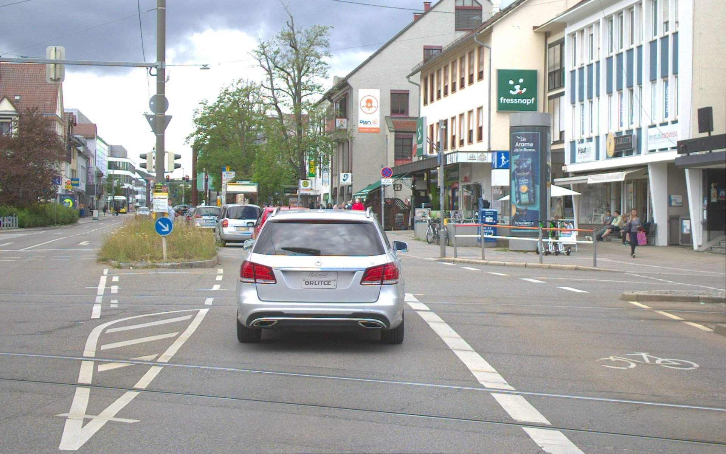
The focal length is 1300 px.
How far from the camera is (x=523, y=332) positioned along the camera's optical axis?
16.1 meters

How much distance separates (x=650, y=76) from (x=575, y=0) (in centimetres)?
1320

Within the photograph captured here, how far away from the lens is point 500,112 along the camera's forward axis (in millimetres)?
62385

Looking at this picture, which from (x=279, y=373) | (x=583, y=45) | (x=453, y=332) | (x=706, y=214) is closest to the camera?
(x=279, y=373)

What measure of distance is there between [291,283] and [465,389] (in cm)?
245

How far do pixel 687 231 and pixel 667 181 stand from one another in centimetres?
204

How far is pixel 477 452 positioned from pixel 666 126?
4106 cm

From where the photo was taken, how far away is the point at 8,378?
39.1 feet

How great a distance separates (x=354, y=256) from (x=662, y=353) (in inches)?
142

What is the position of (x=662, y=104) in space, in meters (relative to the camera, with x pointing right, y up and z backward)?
(11.33, 4.38, -48.70)

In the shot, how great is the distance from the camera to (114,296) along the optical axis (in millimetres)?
21609

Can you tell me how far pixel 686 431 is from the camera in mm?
9292

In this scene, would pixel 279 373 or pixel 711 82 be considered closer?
pixel 279 373

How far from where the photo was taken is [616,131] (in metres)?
53.7

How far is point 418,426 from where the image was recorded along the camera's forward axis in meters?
9.45

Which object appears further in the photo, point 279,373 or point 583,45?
point 583,45

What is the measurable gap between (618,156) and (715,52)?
9.21 m

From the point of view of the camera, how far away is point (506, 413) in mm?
9960

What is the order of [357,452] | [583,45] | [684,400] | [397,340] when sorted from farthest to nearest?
[583,45] > [397,340] > [684,400] > [357,452]

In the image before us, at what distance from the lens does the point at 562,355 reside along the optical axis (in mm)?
13829

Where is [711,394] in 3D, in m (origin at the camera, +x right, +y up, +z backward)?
(3.05, -1.48, -11.25)

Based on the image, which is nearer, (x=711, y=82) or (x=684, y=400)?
(x=684, y=400)

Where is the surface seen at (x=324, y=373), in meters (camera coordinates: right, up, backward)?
(-0.35, -1.43, -12.38)
